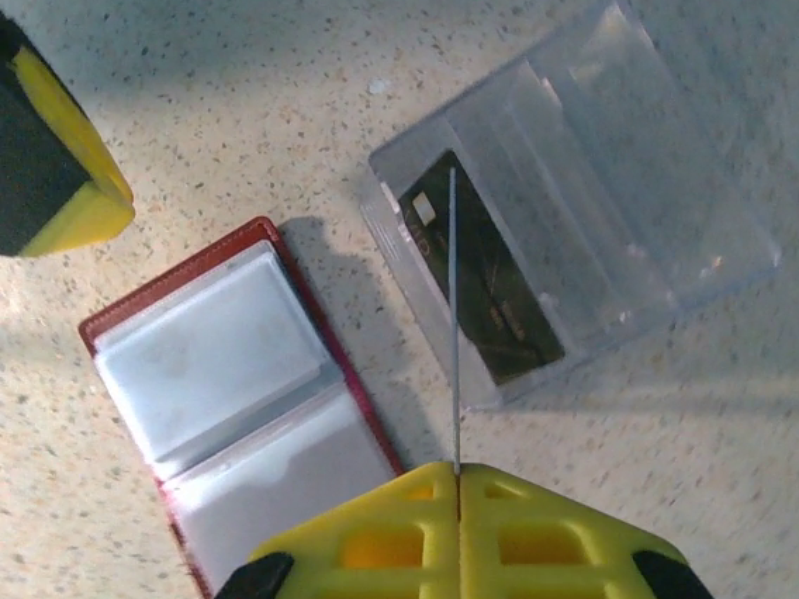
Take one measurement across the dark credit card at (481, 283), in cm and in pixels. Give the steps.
True span ≈ 8.4 cm
Edge pixels: (423, 176), (529, 370)
Span in the image = √((529 - 423)² + (370 - 176)²) = 221 px
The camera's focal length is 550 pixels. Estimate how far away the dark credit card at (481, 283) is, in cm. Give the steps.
Distance from the camera = focal length × true span / span in the image = 550 × 8.4 / 221 = 20.9 cm
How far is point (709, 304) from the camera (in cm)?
22.9
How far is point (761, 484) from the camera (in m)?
0.22
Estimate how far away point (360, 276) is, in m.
0.24
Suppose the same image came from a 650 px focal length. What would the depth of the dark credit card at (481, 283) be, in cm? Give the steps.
Distance from the camera = focal length × true span / span in the image = 650 × 8.4 / 221 = 24.7 cm
